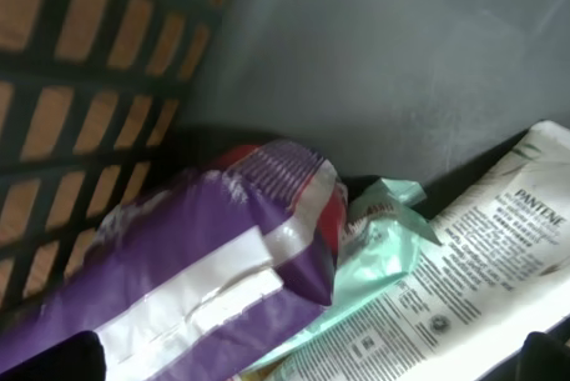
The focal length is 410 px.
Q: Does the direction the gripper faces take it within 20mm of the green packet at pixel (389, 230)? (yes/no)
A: no
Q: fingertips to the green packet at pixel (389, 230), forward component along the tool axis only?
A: about 63mm
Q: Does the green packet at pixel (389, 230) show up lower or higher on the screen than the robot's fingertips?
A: higher
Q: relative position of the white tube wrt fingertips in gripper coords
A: right by 104mm, up by 3mm, forward by 69mm
